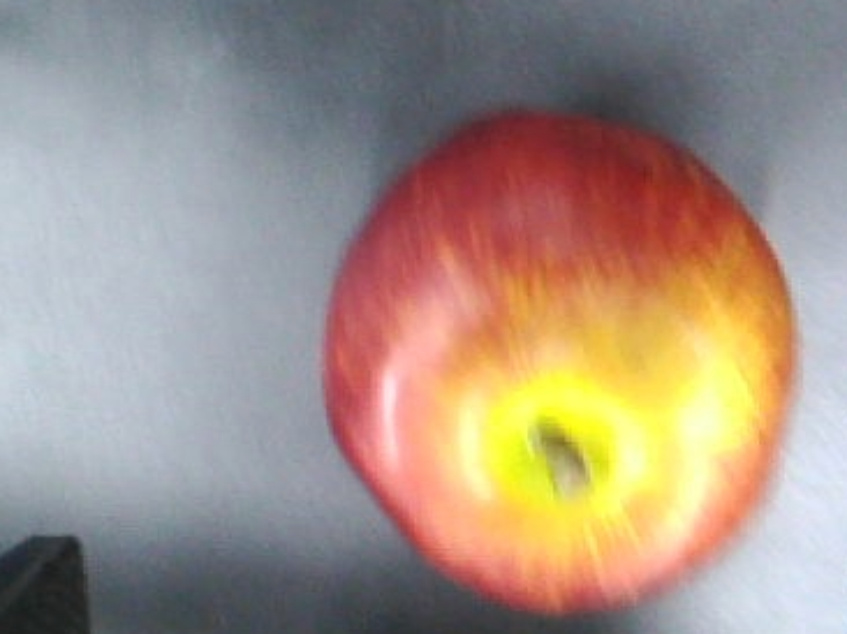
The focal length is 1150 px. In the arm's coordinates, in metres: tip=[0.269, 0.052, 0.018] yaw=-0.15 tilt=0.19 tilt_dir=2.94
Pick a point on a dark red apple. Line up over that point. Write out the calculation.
Dark red apple: at (563, 359)
Where the gripper would land: (533, 479)
Offset right in the picture ≈ 0.003 m
Offset up in the picture ≈ 0.017 m
Picture right, in the arm's axes = (cos(yaw), sin(yaw)) = (cos(-0.15), sin(-0.15)) = (0.989, -0.149)
Picture up, in the arm's axes = (-sin(yaw), cos(yaw)) = (0.149, 0.989)
Move = offset right * picture right + offset up * picture up = 0.003 * (0.989, -0.149) + 0.017 * (0.149, 0.989) = (0.005, 0.016) m
New position = tip + move = (0.269, 0.052) + (0.005, 0.016) = (0.274, 0.068) m
Length of the move = sqrt(0.005^2 + 0.016^2) = 0.017 m
Lined up before the move (within 0.02 m)? 0.017 < 0.02, so yes
